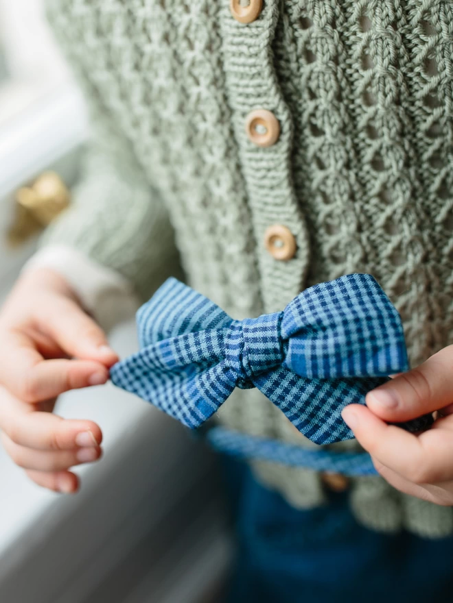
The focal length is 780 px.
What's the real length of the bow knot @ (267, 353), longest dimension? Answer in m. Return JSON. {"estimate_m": 0.10}
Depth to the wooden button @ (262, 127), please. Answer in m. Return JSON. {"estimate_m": 0.30}
